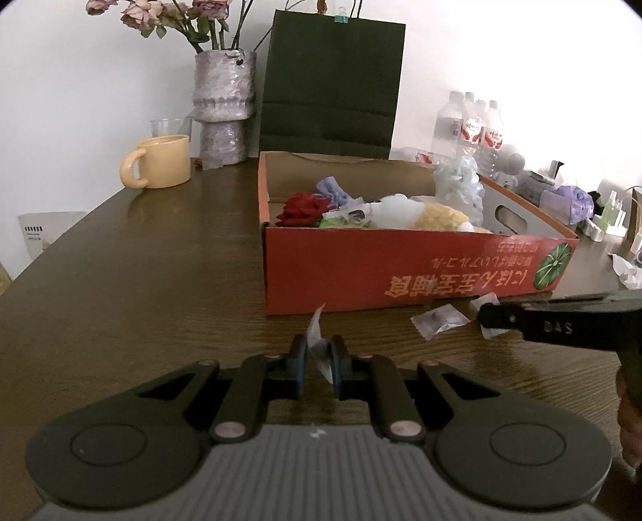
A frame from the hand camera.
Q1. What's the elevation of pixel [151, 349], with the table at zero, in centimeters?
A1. 0.0 centimetres

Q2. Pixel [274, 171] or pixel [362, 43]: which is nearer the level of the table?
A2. pixel [274, 171]

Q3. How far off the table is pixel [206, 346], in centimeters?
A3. 0.0 centimetres

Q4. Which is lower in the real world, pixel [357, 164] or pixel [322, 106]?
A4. pixel [357, 164]

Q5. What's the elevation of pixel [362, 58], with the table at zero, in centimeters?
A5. 23.5 centimetres

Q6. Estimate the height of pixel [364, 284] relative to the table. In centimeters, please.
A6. 3.2 centimetres

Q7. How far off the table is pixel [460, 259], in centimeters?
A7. 5.0 centimetres

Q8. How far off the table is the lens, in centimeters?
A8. 15.0 centimetres

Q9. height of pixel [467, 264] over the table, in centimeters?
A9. 4.5 centimetres

